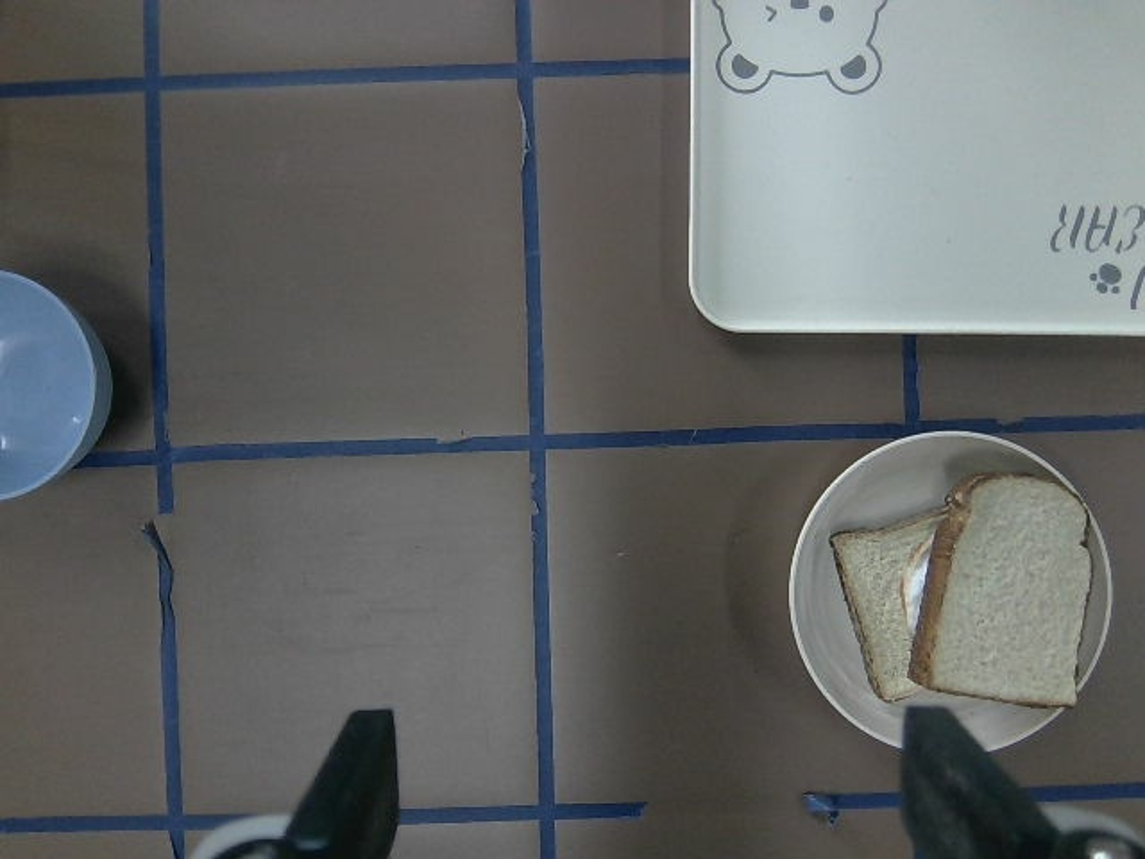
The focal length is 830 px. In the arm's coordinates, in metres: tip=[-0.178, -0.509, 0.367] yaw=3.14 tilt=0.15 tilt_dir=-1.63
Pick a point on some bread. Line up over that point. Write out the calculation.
Bread: pixel (1008, 573)
Spot straight below the gripper: (598, 544)
Offset right in the image ≈ 0.238 m
Offset up in the image ≈ -0.018 m
Image right, in the arm's axes = (cos(yaw), sin(yaw)) = (cos(3.14), sin(3.14)) = (-1.000, 0.002)
Image up, in the arm's axes = (-sin(yaw), cos(yaw)) = (-0.002, -1.000)
Move = offset right × image right + offset up × image up = 0.238 × (-1.000, 0.002) + (-0.018) × (-0.002, -1.000) = (-0.238, 0.018) m
Goal = tip + move = (-0.178, -0.509) + (-0.238, 0.018) = (-0.416, -0.491) m
Length of the move = √((-0.238)² + 0.018²) = 0.239 m
Lined up before moving (within 0.02 m)? 0.239 ≥ 0.02, so no
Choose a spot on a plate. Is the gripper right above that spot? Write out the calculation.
Plate: pixel (904, 478)
Spot straight below the gripper: (598, 544)
Offset right in the image ≈ 0.194 m
Offset up in the image ≈ 0.037 m
Image right, in the arm's axes = (cos(yaw), sin(yaw)) = (cos(3.14), sin(3.14)) = (-1.000, 0.002)
Image up, in the arm's axes = (-sin(yaw), cos(yaw)) = (-0.002, -1.000)
Move = offset right × image right + offset up × image up = 0.194 × (-1.000, 0.002) + 0.037 × (-0.002, -1.000) = (-0.194, -0.037) m
Goal = tip + move = (-0.178, -0.509) + (-0.194, -0.037) = (-0.372, -0.546) m
Length of the move = √((-0.194)² + (-0.037)²) = 0.197 m
Lined up (within 0.02 m)? 0.197 ≥ 0.02, so no
